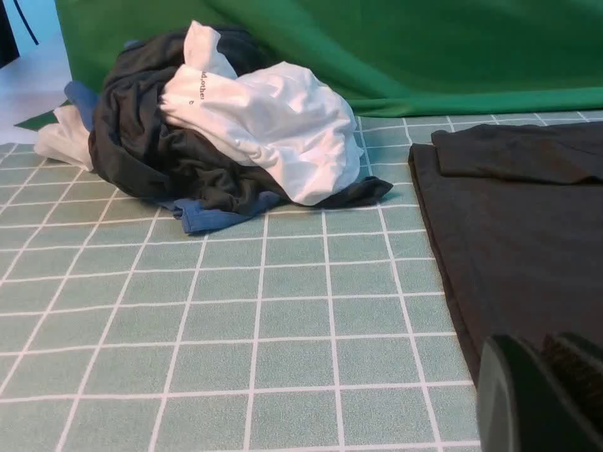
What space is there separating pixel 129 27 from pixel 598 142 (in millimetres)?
511

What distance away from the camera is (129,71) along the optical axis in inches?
19.74

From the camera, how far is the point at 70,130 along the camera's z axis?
55.8 cm

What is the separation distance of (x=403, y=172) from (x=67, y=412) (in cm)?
34.6

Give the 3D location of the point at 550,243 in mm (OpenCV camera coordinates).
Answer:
(181, 13, 411)

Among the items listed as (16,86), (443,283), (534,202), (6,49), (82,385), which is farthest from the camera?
(6,49)

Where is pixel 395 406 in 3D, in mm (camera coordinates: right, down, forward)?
(50, 96, 298)

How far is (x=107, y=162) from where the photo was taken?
464 millimetres

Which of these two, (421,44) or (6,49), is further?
(6,49)

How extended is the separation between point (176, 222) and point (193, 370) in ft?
0.571

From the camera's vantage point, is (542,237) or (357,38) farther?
(357,38)

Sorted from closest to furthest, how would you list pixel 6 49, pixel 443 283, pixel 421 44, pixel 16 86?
pixel 443 283
pixel 421 44
pixel 16 86
pixel 6 49

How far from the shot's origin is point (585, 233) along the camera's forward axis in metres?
0.414

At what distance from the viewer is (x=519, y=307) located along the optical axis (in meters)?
0.356

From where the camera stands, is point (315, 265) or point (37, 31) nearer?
point (315, 265)

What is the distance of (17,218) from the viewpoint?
496 mm

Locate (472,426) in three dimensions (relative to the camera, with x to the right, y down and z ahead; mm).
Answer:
(86, 101, 285)

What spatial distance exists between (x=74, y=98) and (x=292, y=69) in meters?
0.215

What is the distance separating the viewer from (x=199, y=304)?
38.2 centimetres

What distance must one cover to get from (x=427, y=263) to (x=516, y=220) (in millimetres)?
93

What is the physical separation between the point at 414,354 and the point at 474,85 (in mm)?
416

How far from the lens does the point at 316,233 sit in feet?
1.465

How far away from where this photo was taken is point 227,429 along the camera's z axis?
293 mm
